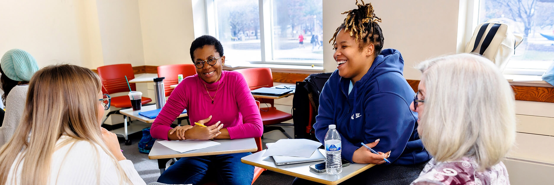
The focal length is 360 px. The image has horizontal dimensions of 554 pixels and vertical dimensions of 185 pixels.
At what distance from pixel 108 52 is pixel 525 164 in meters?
4.87

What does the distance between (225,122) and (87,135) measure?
3.86ft

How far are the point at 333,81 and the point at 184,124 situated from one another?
3.31 meters

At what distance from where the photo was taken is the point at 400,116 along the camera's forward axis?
5.23 feet

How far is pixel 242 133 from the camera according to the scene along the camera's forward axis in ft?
6.70

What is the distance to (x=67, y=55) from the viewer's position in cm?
471

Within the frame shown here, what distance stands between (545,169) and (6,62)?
385 cm

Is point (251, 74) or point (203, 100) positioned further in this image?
point (251, 74)

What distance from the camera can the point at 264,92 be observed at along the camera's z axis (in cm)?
337

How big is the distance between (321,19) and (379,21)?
2.00 meters

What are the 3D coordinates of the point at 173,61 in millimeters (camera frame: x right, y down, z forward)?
(-1467, -436, 5023)

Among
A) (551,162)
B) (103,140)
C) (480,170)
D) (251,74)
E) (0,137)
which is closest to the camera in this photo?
(480,170)

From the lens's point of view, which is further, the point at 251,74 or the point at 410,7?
the point at 251,74

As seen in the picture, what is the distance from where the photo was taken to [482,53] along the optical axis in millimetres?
2660

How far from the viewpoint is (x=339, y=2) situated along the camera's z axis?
11.1 feet

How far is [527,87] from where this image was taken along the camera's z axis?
2568 millimetres

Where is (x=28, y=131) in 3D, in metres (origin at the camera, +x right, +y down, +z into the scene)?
(-0.76, 0.12, 1.09)

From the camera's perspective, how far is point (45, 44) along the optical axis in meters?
4.50

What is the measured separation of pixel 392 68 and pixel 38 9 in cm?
450

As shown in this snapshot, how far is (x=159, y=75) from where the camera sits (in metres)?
4.07

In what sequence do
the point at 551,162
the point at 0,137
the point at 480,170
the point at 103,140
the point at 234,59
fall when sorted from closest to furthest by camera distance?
the point at 480,170, the point at 103,140, the point at 0,137, the point at 551,162, the point at 234,59

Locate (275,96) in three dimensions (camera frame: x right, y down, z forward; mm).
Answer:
(-15, 40, 3234)

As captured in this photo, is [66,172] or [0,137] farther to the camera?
[0,137]
